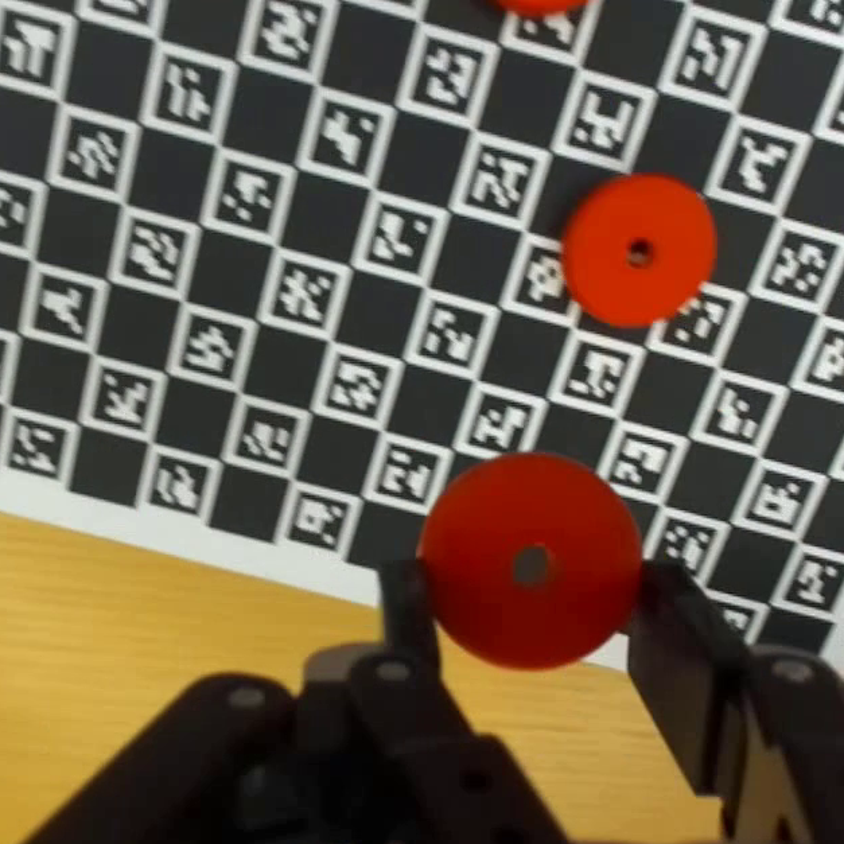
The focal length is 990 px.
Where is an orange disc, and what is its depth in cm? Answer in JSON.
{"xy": [528, 553], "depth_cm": 15.9}
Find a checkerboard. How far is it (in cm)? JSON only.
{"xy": [205, 311], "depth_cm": 25.9}
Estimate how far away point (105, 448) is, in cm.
27.1
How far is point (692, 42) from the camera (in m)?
0.235
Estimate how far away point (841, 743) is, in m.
0.103
